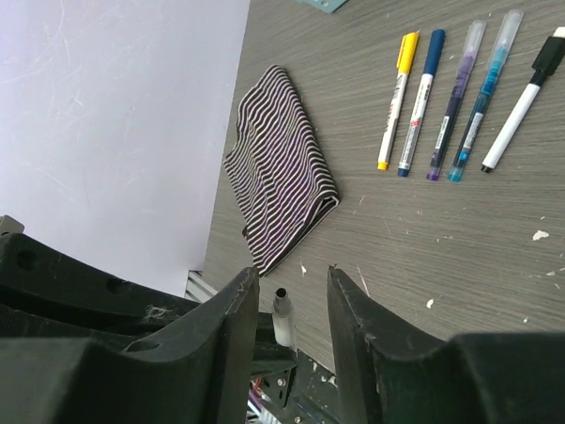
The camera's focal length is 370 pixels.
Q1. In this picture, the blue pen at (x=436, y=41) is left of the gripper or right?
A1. right

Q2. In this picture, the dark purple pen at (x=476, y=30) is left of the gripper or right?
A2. right

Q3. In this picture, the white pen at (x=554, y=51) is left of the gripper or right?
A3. right

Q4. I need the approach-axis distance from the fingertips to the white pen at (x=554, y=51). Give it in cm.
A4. about 18.4 centimeters

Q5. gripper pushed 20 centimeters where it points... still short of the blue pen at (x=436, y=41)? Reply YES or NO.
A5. YES

